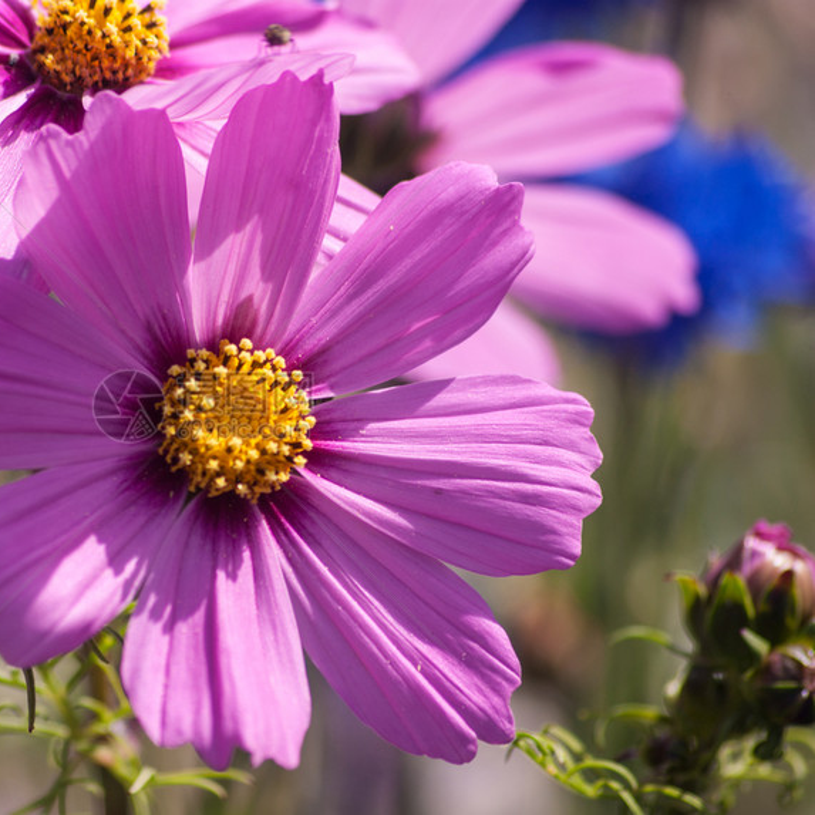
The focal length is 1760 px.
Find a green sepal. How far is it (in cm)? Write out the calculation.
Pixel: (730, 622)
Endpoints: (730, 572), (731, 662)
Span in the image = √((731 - 730)² + (662 - 572)²) = 90 px
Physical span ≈ 1.0 cm
Depth = focal length × physical span / span in the image = 1760 × 1.0 / 90 = 19.6 cm
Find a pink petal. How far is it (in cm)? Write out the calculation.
Pixel: (462, 468)
Endpoints: (315, 445), (596, 491)
Span in the image = √((596 - 315)² + (491 - 445)²) = 285 px
Physical span ≈ 2.9 cm
Depth = focal length × physical span / span in the image = 1760 × 2.9 / 285 = 17.9 cm
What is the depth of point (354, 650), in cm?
17.5
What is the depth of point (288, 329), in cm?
18.9
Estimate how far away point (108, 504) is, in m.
0.174
